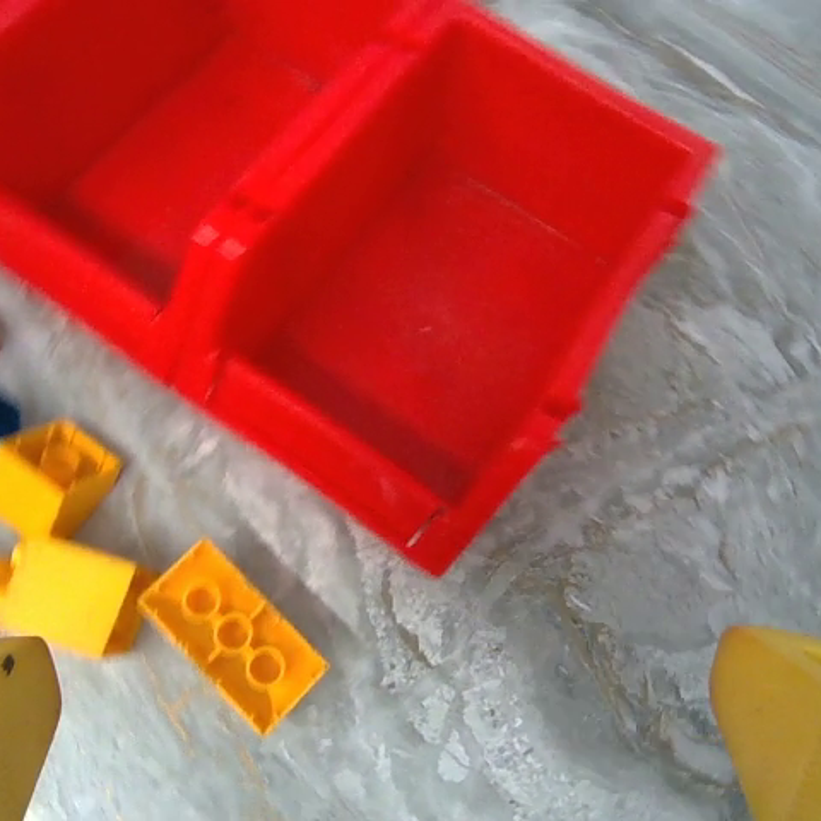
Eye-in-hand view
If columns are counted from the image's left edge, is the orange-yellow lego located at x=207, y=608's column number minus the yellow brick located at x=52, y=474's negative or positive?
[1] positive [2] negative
1
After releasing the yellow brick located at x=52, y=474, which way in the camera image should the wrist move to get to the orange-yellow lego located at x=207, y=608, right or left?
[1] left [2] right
2
